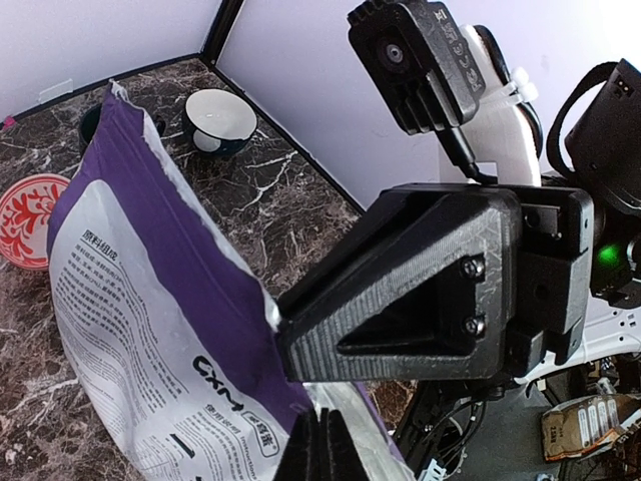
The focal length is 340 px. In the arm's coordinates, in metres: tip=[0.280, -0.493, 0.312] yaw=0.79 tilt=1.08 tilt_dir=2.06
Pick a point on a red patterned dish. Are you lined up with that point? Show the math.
Red patterned dish: at (27, 202)
Spot straight below the gripper: (262, 429)
Gap right in the image ≈ -0.232 m
Gap up in the image ≈ 0.197 m
Image right, in the arm's axes = (cos(yaw), sin(yaw)) = (cos(0.79), sin(0.79)) = (0.704, 0.710)
Image up, in the arm's axes = (-sin(yaw), cos(yaw)) = (-0.710, 0.704)
Move = gap right · image right + gap up · image up = -0.232 · (0.704, 0.710) + 0.197 · (-0.710, 0.704) = (-0.303, -0.026) m
New position = tip + move = (0.280, -0.493) + (-0.303, -0.026) = (-0.023, -0.519) m
Length of the move = √((-0.303)² + (-0.026)²) = 0.304 m
Lined up (within 0.02 m)? 0.304 ≥ 0.02, so no
